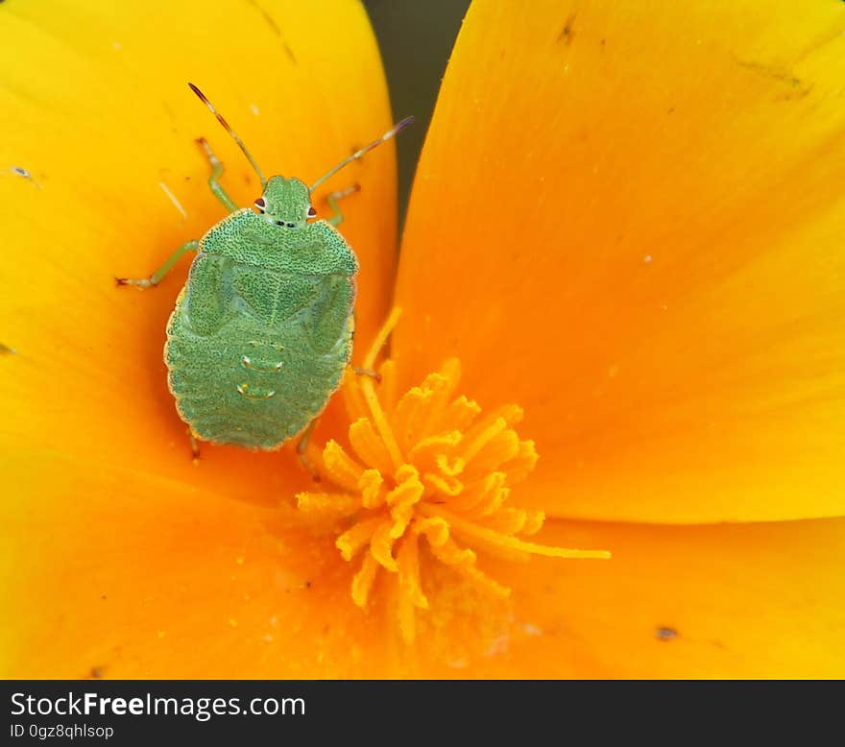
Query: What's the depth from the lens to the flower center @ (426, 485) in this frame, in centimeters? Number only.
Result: 6.0
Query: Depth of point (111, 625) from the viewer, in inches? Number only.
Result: 2.1
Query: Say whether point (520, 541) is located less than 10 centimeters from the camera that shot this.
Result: yes
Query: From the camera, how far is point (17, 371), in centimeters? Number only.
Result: 5.4
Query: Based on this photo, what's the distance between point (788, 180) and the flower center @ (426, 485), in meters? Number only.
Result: 0.018
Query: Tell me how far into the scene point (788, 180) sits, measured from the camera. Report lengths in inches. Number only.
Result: 2.4
